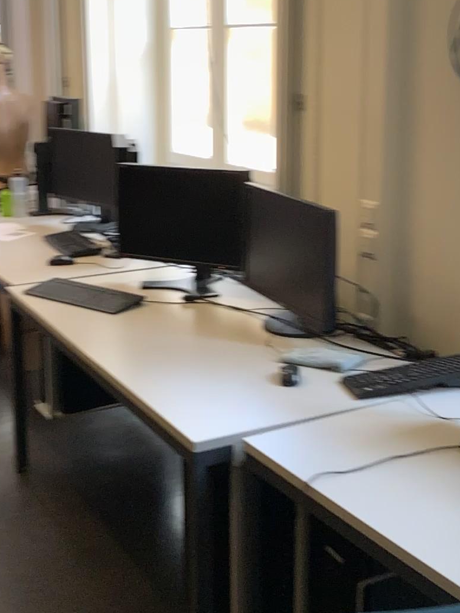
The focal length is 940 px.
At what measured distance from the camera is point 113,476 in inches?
144

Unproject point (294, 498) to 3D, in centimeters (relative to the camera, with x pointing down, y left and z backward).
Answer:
(40, -14, -203)

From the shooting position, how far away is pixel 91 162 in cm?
456

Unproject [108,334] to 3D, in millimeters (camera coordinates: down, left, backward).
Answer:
(86, 380, -2972)

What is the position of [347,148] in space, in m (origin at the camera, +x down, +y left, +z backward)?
(-0.54, -0.40, -3.17)

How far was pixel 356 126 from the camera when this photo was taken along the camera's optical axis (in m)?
3.11

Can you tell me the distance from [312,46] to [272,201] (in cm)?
61

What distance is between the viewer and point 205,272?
343 centimetres

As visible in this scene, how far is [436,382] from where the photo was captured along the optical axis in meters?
2.52

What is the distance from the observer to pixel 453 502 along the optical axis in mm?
1914

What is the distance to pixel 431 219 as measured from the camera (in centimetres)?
285

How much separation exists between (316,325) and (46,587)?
44.7 inches

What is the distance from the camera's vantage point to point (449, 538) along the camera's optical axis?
5.85ft

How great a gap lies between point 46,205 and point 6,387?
92 centimetres

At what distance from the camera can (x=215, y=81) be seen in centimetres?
359
